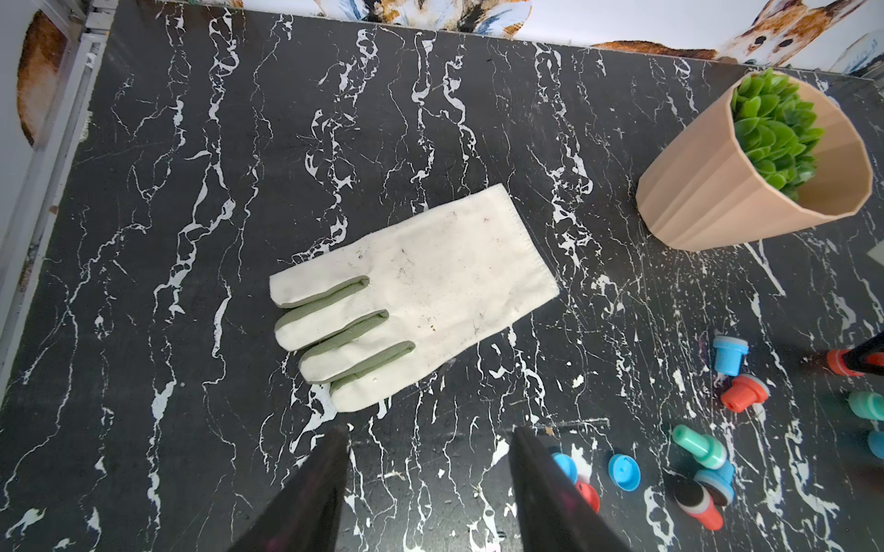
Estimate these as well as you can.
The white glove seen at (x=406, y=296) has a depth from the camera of 28.8 centimeters.
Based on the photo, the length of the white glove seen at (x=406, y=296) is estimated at 23.0 centimeters.
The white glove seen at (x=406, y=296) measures 13.3 centimeters across.
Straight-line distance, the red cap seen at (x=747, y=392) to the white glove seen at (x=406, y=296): 34.5 centimeters.
